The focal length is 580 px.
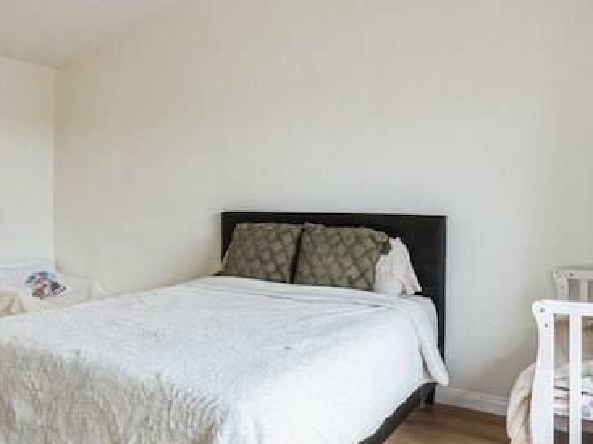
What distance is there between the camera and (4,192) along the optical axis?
184 inches

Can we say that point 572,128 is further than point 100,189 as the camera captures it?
No

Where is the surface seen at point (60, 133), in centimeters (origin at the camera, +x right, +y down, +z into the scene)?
(-215, -81, 504)

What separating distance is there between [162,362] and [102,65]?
11.8 feet

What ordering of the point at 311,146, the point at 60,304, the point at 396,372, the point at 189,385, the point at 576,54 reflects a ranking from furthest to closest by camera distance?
the point at 60,304
the point at 311,146
the point at 576,54
the point at 396,372
the point at 189,385

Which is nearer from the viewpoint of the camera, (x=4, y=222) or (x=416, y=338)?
(x=416, y=338)

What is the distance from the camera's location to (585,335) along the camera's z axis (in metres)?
2.89

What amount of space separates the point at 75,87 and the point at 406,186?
10.2 ft

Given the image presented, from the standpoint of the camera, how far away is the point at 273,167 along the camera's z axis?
3.94 meters

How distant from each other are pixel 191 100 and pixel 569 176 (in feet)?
8.45

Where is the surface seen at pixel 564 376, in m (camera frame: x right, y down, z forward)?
(1.02, 0.59, 2.32)

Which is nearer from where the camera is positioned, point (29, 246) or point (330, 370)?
point (330, 370)

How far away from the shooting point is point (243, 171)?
4.07 meters

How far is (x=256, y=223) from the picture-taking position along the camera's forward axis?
379 centimetres

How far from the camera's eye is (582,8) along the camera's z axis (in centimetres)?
306

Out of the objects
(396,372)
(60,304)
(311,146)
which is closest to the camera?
(396,372)

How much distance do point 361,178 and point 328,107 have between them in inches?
20.1

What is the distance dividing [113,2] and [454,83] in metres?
2.49

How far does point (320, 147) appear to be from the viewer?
3751 mm

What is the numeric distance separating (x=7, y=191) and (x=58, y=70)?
1.20 metres

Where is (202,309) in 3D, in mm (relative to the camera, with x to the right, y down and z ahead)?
(-454, 418, 2745)

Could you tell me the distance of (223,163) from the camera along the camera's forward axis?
4140 millimetres

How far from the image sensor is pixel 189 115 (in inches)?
168
